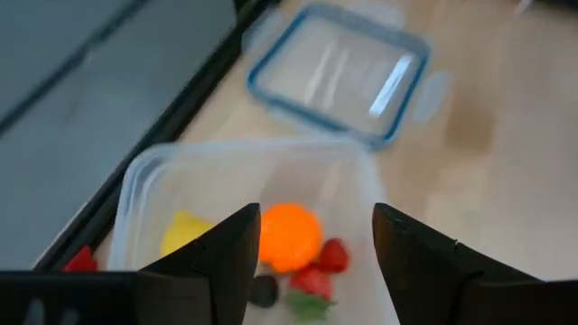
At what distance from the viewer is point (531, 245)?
24.7cm

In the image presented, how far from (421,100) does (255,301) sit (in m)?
0.258

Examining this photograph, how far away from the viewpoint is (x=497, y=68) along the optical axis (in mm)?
344

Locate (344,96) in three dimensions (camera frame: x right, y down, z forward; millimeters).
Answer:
(56, -74, 310)

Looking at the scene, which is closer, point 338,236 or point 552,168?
point 338,236

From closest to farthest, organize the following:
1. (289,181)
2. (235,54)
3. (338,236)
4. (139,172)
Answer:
(139,172)
(338,236)
(289,181)
(235,54)

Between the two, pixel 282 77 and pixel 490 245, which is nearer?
pixel 490 245

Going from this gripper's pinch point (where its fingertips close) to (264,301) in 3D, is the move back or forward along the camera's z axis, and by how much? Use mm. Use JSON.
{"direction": "forward", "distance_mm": 93}

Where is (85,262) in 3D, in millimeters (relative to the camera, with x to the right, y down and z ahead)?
(-149, 70, 209)

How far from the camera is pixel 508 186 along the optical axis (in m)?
0.272

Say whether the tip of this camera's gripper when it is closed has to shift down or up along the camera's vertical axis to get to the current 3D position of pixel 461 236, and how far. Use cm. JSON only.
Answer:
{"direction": "down", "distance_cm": 4.2}

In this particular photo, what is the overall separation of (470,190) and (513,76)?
173mm

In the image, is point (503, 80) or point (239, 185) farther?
point (503, 80)

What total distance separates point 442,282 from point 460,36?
1.318ft

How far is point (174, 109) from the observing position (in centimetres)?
28.2

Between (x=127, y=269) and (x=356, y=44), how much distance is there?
0.321m

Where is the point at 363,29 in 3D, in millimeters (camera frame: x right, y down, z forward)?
(88, -168, 358)

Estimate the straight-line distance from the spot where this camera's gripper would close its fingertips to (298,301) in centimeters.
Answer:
11.7

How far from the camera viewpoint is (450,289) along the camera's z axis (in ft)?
0.202

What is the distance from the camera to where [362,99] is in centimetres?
30.7

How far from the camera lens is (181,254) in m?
0.066

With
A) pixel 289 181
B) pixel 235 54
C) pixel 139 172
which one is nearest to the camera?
pixel 139 172

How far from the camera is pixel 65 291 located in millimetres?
35

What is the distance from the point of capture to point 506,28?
37.8 cm

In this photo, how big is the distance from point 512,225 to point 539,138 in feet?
0.362

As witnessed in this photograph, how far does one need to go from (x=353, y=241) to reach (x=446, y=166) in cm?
12.1

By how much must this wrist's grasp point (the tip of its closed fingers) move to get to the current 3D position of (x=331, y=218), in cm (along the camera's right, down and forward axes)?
(2.4, 2.6, 14.3)
